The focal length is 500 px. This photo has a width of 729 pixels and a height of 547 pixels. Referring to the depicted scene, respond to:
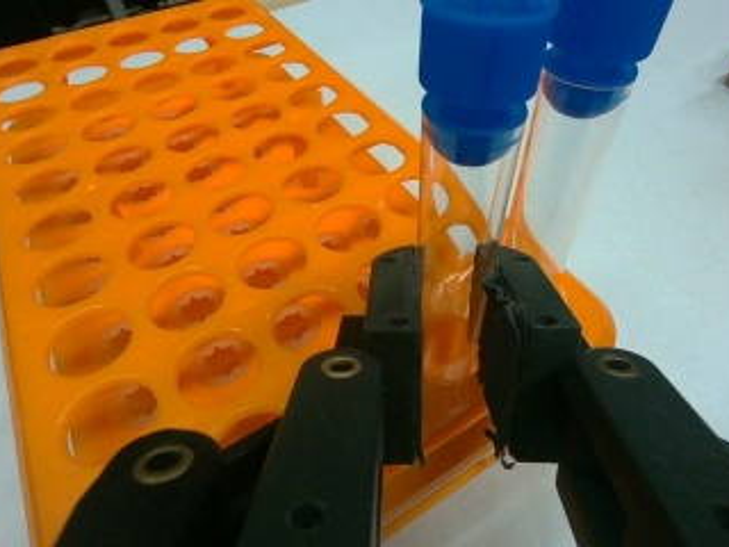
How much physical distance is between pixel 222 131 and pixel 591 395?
14.9 cm

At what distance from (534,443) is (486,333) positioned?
0.019m

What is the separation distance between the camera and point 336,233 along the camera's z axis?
5.49 inches

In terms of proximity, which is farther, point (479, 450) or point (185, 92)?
point (185, 92)

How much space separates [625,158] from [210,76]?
0.613 feet

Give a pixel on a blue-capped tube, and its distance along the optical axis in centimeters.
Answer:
(468,172), 6.3 centimeters

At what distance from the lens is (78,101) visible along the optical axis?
195 mm

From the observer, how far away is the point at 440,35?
0.052 meters

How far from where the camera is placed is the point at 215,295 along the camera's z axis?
12.9cm

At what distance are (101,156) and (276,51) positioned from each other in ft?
0.292

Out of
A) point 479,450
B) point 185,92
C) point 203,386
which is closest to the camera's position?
point 479,450

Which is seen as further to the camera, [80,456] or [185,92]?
[185,92]

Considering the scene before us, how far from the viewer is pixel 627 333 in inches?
6.43

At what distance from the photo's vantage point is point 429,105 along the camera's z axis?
0.196 feet

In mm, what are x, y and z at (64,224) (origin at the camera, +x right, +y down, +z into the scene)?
(-86, -14, 150)

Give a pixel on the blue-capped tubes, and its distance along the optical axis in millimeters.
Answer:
[479,126], 57 millimeters

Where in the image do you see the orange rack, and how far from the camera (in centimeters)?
(151,229), 14.4 centimeters

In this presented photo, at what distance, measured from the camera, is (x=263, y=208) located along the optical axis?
0.486ft

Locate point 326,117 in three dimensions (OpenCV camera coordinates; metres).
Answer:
(-0.013, -0.055, 0.175)

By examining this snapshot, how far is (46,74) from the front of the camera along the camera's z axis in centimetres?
20.8
